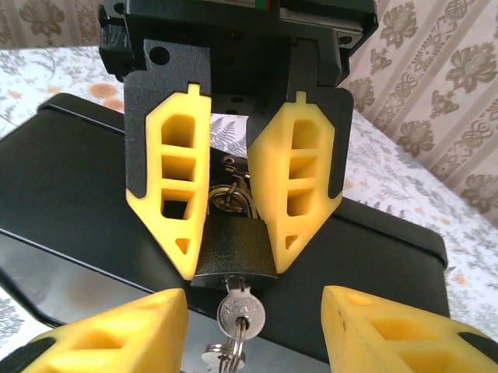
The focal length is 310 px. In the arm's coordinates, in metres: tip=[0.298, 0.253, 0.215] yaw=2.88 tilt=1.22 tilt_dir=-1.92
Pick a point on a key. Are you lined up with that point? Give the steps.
Key: at (240, 314)
Spot straight below the gripper: (247, 316)
Gap right in the picture: about -0.002 m
Gap up in the picture: about 0.000 m
Picture right, in the arm's axes = (cos(yaw), sin(yaw)) = (cos(2.88), sin(2.88)) = (-0.966, 0.259)
Picture up, in the arm's axes = (-sin(yaw), cos(yaw)) = (-0.259, -0.966)
Move = gap right * picture right + gap up * picture up = -0.002 * (-0.966, 0.259) + 0.000 * (-0.259, -0.966) = (0.002, -0.001) m
Target = tip + move = (0.298, 0.253) + (0.002, -0.001) = (0.300, 0.252) m
Length of the move = sqrt(0.002^2 + (-0.001)^2) = 0.002 m
Lined up (within 0.02 m)? 0.002 < 0.02, so yes
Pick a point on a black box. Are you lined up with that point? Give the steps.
Black box: at (70, 194)
Spot straight below the gripper: (247, 316)
Gap right in the picture: about -0.078 m
Gap up in the picture: about 0.053 m
Picture right, in the arm's axes = (cos(yaw), sin(yaw)) = (cos(2.88), sin(2.88)) = (-0.966, 0.259)
Picture up, in the arm's axes = (-sin(yaw), cos(yaw)) = (-0.259, -0.966)
Move = gap right * picture right + gap up * picture up = -0.078 * (-0.966, 0.259) + 0.053 * (-0.259, -0.966) = (0.062, -0.071) m
Target = tip + move = (0.298, 0.253) + (0.062, -0.071) = (0.360, 0.182) m
Length of the move = sqrt(0.062^2 + (-0.071)^2) = 0.094 m
Lined up (within 0.02 m)? 0.094 >= 0.02, so no
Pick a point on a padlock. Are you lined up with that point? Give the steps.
Padlock: at (235, 247)
Spot straight below the gripper: (247, 316)
Gap right in the picture: about -0.006 m
Gap up in the picture: about 0.022 m
Picture right, in the arm's axes = (cos(yaw), sin(yaw)) = (cos(2.88), sin(2.88)) = (-0.966, 0.259)
Picture up, in the arm's axes = (-sin(yaw), cos(yaw)) = (-0.259, -0.966)
Move = gap right * picture right + gap up * picture up = -0.006 * (-0.966, 0.259) + 0.022 * (-0.259, -0.966) = (0.000, -0.023) m
Target = tip + move = (0.298, 0.253) + (0.000, -0.023) = (0.298, 0.230) m
Length of the move = sqrt(0.000^2 + (-0.023)^2) = 0.023 m
Lined up (within 0.02 m)? 0.023 >= 0.02, so no
